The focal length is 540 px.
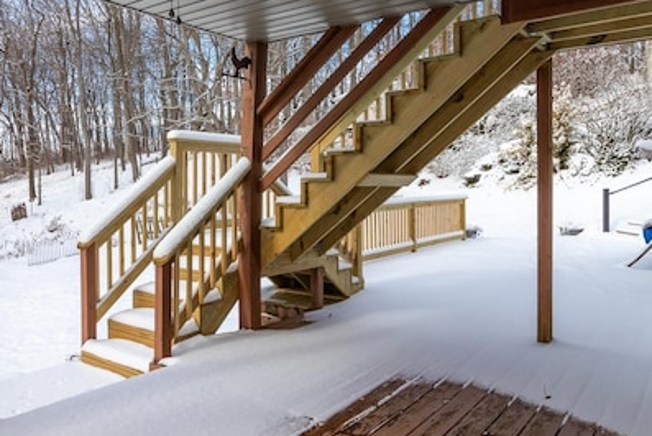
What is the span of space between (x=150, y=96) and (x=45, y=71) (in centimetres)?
323

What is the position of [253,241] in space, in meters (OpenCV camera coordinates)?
(-0.61, 0.19, 4.47)

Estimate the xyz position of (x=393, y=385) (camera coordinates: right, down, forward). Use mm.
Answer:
(383, 995, 3362)

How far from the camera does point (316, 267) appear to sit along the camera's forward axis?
17.3 ft

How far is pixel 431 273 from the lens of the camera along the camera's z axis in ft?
23.5

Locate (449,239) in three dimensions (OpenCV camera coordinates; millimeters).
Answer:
(2205, 379, 10430)

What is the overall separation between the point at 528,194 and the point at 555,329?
10.3 m

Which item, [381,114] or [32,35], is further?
[32,35]

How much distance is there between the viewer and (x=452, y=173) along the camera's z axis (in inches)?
659

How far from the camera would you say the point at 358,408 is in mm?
2992

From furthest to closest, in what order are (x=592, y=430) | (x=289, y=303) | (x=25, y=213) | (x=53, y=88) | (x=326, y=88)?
(x=53, y=88)
(x=25, y=213)
(x=289, y=303)
(x=326, y=88)
(x=592, y=430)

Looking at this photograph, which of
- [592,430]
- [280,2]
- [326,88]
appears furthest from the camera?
[326,88]

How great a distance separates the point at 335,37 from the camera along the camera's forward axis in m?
4.19

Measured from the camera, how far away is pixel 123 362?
3.81m

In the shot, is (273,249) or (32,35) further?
(32,35)

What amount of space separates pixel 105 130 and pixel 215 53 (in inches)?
286

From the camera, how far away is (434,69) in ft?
12.8

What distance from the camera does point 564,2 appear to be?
11.4ft

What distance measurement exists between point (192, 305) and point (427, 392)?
1.82 meters

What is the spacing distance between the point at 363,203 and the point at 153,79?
1041 cm

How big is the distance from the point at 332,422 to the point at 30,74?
14.9 m

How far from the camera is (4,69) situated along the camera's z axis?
1371 centimetres

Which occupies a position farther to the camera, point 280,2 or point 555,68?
point 555,68
